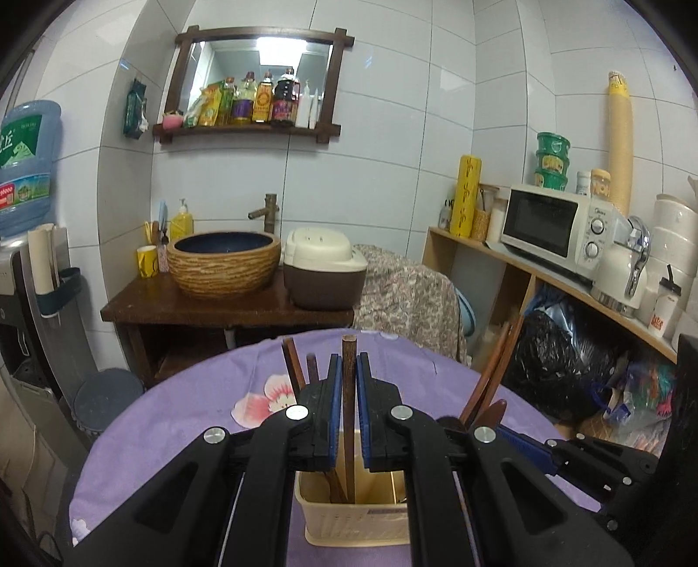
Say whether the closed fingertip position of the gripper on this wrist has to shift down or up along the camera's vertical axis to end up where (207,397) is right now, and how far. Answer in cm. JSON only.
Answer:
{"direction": "down", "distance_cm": 13.5}

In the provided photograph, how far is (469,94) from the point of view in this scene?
1007 mm

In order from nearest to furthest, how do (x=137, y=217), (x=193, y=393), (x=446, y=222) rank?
(x=193, y=393)
(x=137, y=217)
(x=446, y=222)

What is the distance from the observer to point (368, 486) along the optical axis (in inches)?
8.41

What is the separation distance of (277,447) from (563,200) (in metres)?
0.958

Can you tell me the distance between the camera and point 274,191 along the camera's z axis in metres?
1.000

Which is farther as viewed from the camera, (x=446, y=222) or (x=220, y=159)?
(x=446, y=222)

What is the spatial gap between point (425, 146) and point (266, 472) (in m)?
1.313

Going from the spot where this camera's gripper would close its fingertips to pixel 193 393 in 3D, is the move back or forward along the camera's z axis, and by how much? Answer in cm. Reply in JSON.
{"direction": "forward", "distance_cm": 23.7}

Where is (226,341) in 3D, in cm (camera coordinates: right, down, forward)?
(-48.5, 18.9, 96.3)

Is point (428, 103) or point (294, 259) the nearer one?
point (294, 259)

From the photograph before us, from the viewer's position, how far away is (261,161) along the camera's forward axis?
3.066 ft

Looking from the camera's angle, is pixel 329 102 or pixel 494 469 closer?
pixel 494 469

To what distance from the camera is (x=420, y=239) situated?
4.144ft

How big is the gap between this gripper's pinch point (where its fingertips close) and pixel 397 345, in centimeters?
45.5

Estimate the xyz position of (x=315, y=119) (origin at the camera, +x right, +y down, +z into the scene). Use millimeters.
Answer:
(-133, -677, 877)

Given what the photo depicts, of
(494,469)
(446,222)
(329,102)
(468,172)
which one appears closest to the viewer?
(494,469)

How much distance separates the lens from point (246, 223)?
101.6cm

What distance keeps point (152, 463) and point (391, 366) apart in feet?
1.483

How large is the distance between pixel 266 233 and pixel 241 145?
0.384 meters

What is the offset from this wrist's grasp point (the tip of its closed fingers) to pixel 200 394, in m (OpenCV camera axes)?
(-0.247, 0.132, 0.241)

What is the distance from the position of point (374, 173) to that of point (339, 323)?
0.703 meters

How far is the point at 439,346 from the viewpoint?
0.886 metres

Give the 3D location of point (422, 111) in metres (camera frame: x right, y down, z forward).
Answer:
(0.343, -0.848, 1.005)

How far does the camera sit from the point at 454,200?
41.54 inches

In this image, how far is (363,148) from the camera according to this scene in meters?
1.022

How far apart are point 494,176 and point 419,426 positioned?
4.185 feet
